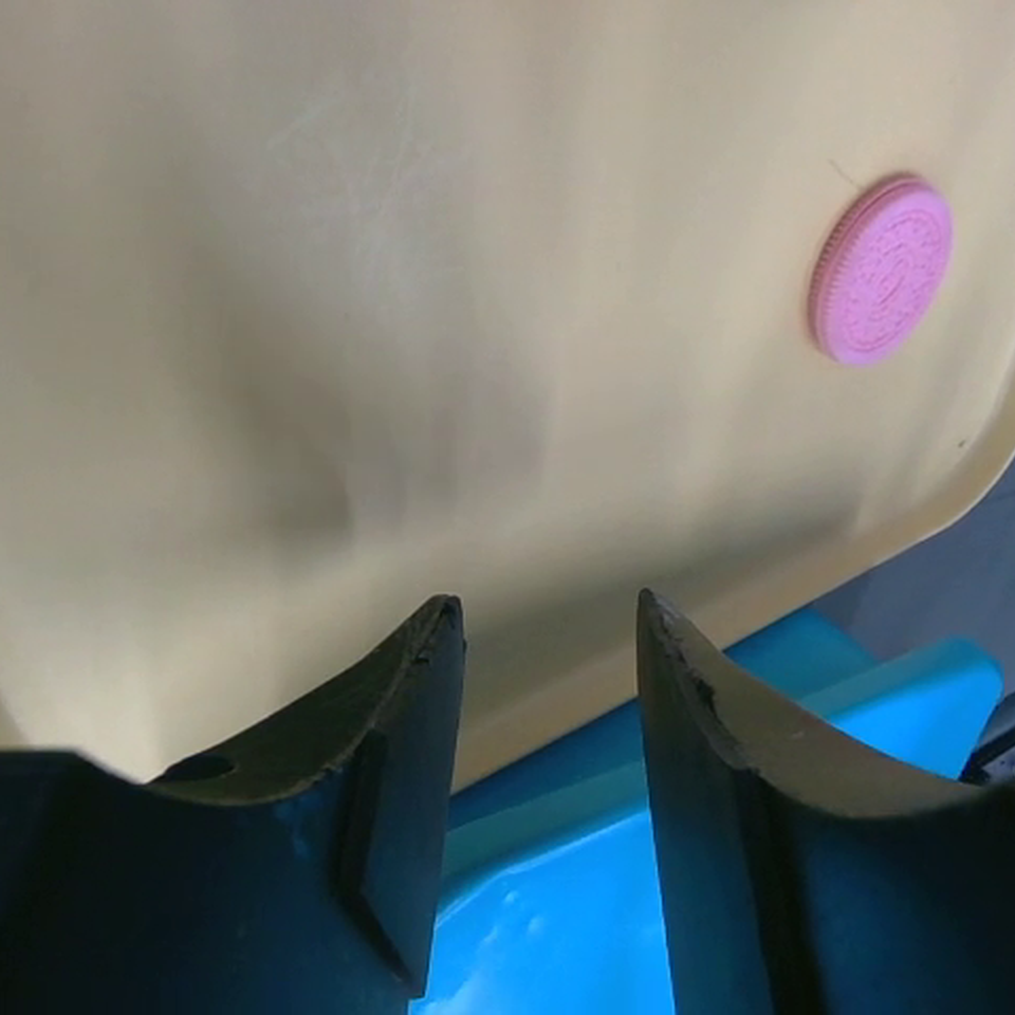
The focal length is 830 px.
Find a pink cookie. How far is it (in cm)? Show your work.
Position in the image: (882, 269)
Edges: (828, 353), (932, 184)
Apparent span = √((932 - 828)² + (353 - 184)²) = 198 px
True span ≈ 4.5 cm
Distance from the camera = focal length · true span / apparent span = 830 · 4.5 / 198 = 18.9 cm
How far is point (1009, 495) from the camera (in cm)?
34.4
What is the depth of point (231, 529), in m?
0.143
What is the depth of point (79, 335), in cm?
11.3
